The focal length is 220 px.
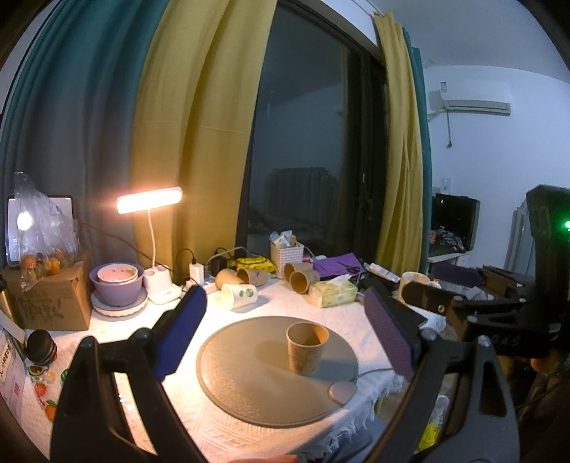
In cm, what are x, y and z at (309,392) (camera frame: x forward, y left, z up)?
(30.5, -4.4, -27.9)

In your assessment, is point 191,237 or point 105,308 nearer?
point 105,308

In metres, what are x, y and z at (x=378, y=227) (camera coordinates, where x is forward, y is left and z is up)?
(1.345, -0.626, 0.037)

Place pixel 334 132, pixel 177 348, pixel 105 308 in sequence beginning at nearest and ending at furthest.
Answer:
1. pixel 177 348
2. pixel 105 308
3. pixel 334 132

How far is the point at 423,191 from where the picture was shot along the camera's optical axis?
45.84 inches

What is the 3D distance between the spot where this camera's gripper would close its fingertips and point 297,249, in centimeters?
65.3

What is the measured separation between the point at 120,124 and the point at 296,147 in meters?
0.787

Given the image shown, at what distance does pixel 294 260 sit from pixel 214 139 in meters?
0.496

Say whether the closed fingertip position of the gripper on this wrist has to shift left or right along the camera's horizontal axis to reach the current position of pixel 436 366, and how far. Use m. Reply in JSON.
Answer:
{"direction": "right", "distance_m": 0.053}

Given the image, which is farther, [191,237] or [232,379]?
[191,237]

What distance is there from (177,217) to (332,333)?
0.551 meters

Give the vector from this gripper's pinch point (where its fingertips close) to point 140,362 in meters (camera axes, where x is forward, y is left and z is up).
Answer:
(-0.074, 0.052, -0.013)

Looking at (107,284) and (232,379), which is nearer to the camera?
(232,379)

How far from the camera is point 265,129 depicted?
85.0 cm

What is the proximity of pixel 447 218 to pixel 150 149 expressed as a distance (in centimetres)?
188.5

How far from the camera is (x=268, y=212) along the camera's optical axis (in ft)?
3.163

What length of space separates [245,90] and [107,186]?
1.626 feet

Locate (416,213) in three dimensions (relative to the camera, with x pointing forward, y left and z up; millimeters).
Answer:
(1179, -825, 124)

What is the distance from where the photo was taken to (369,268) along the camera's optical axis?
0.741 meters

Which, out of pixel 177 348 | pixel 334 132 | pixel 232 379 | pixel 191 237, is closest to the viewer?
pixel 177 348

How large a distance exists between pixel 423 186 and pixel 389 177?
25.3 cm

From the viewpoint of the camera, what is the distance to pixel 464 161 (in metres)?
1.234

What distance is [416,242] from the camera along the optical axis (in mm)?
1203

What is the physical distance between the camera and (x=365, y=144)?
46.48 inches

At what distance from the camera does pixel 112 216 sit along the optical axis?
1.542ft

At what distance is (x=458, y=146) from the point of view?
125.3 cm

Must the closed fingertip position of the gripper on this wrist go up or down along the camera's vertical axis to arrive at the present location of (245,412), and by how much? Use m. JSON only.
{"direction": "down", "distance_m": 0.247}
